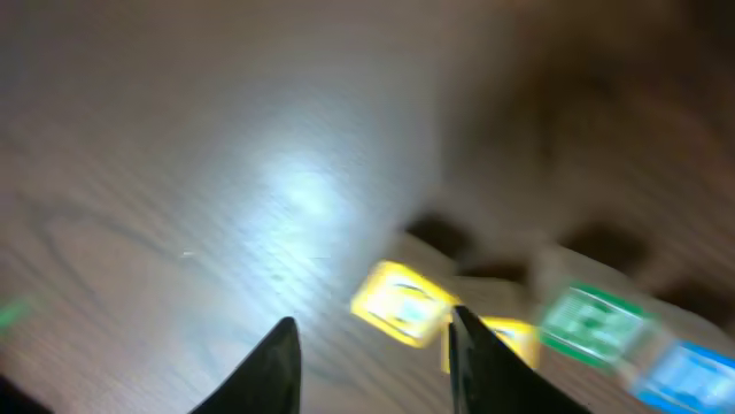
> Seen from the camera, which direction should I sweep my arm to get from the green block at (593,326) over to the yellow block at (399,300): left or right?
left
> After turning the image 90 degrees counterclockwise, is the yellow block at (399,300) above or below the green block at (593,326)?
below
